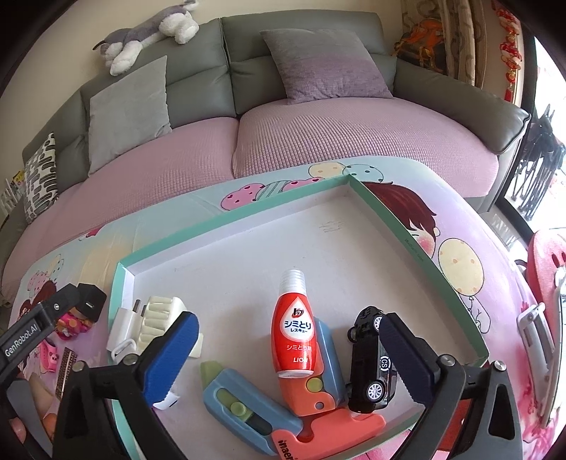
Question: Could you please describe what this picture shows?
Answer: A gripper with two black jaws reaches over a shallow container holding a few small items, in a room with a cushioned sofa.

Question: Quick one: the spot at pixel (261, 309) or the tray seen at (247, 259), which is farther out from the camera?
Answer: the tray seen at (247, 259)

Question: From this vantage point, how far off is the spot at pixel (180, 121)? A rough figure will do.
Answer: 66 cm

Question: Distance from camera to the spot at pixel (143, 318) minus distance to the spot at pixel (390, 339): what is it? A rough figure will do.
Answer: 4 cm

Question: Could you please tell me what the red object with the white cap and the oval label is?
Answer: It is a small plastic bottle.

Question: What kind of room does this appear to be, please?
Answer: A living room

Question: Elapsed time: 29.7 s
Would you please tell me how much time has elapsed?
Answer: The elapsed time is 29.7 seconds.

